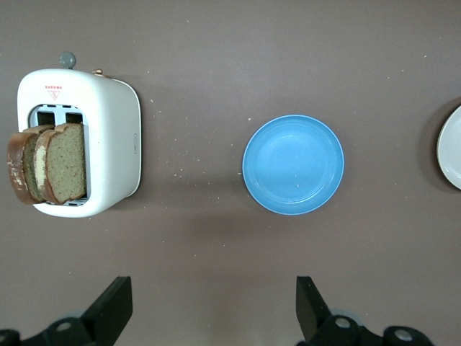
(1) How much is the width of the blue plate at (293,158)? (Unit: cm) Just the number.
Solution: 19.7
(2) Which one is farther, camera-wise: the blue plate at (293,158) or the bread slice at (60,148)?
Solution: blue plate
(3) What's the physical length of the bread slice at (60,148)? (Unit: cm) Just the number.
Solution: 10.6
